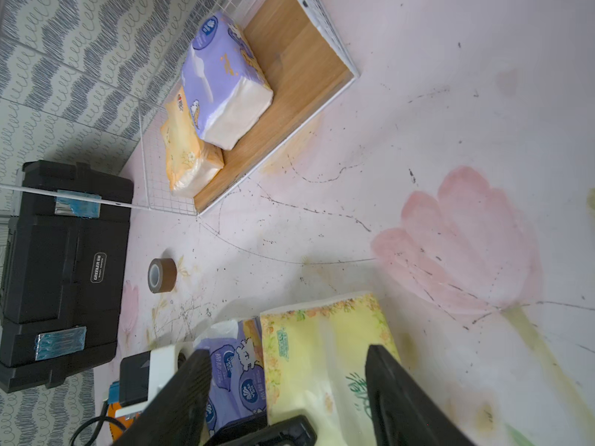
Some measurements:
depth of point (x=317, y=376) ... 7 inches.
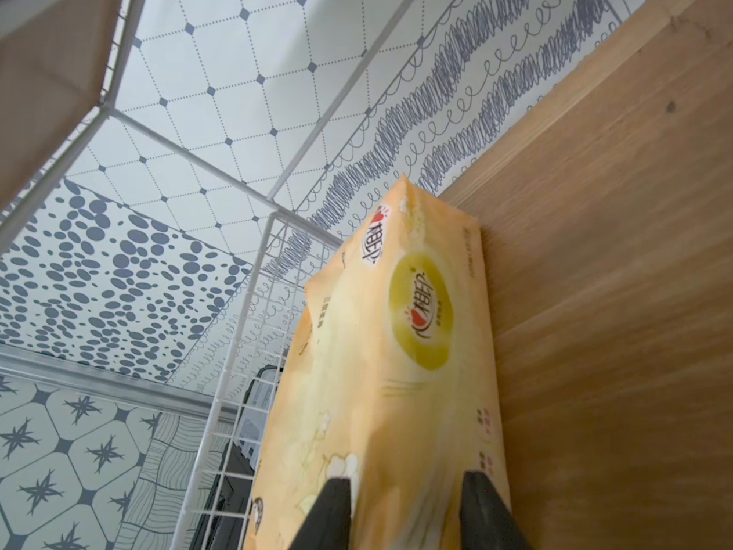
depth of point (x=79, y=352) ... 26 inches.
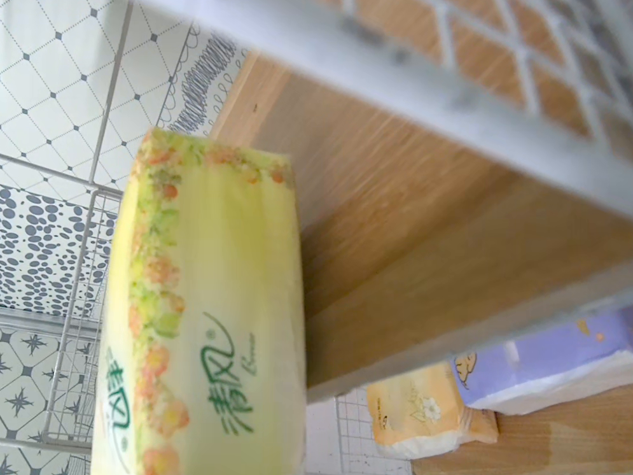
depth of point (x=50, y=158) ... 19 inches.
